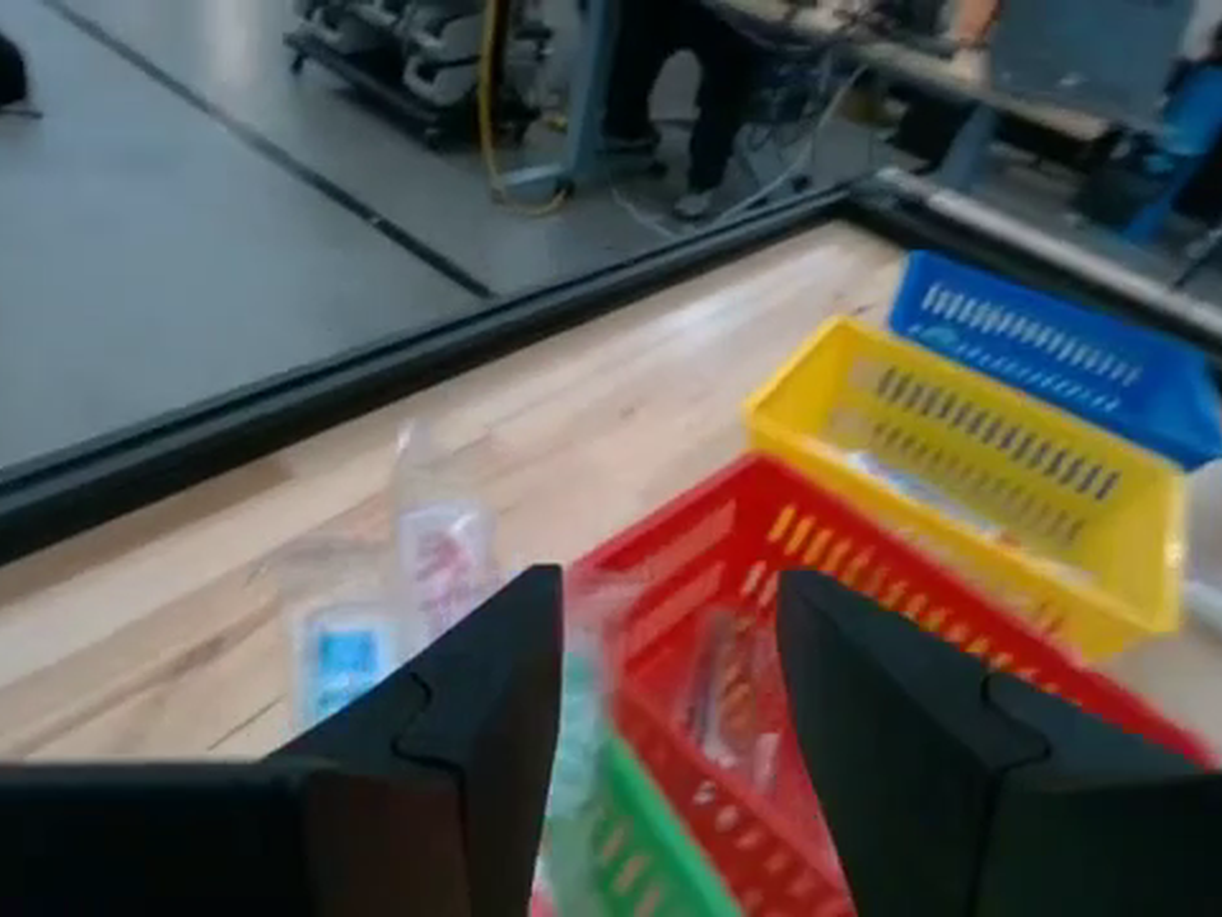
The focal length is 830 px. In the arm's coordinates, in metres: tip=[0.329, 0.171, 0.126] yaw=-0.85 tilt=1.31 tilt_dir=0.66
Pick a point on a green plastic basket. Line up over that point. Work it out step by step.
Green plastic basket: at (630, 869)
Spot straight below the gripper: below the image
Gap right in the image: about 0.015 m
Gap up in the image: about 0.014 m
Image right, in the arm's axes = (cos(yaw), sin(yaw)) = (cos(-0.85), sin(-0.85)) = (0.660, -0.751)
Image up, in the arm's axes = (-sin(yaw), cos(yaw)) = (0.751, 0.660)
Move = gap right * image right + gap up * image up = 0.015 * (0.660, -0.751) + 0.014 * (0.751, 0.660) = (0.020, -0.002) m
Target = tip + move = (0.329, 0.171) + (0.020, -0.002) = (0.349, 0.169) m
Length of the move = sqrt(0.020^2 + (-0.002)^2) = 0.02010 m
Lined up to begin with (within 0.02 m)? 0.02010 >= 0.02, so no
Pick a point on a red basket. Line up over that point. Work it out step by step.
Red basket: at (754, 526)
Spot straight below the gripper: below the image
Gap right in the image: about 0.062 m
Gap up in the image: about 0.140 m
Image right, in the arm's axes = (cos(yaw), sin(yaw)) = (cos(-0.85), sin(-0.85)) = (0.660, -0.751)
Image up, in the arm's axes = (-sin(yaw), cos(yaw)) = (0.751, 0.660)
Move = gap right * image right + gap up * image up = 0.062 * (0.660, -0.751) + 0.140 * (0.751, 0.660) = (0.146, 0.046) m
Target = tip + move = (0.329, 0.171) + (0.146, 0.046) = (0.475, 0.217) m
Length of the move = sqrt(0.146^2 + 0.046^2) = 0.153 m
Lined up to begin with (within 0.02 m)? 0.153 >= 0.02, so no
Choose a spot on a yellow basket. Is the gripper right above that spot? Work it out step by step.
Yellow basket: at (1019, 492)
Spot straight below the gripper: below the image
Gap right in the image: about 0.196 m
Gap up in the image: about 0.208 m
Image right, in the arm's axes = (cos(yaw), sin(yaw)) = (cos(-0.85), sin(-0.85)) = (0.660, -0.751)
Image up, in the arm's axes = (-sin(yaw), cos(yaw)) = (0.751, 0.660)
Move = gap right * image right + gap up * image up = 0.196 * (0.660, -0.751) + 0.208 * (0.751, 0.660) = (0.286, -0.010) m
Target = tip + move = (0.329, 0.171) + (0.286, -0.010) = (0.615, 0.161) m
Length of the move = sqrt(0.286^2 + (-0.010)^2) = 0.286 m
Lined up (within 0.02 m)? 0.286 >= 0.02, so no
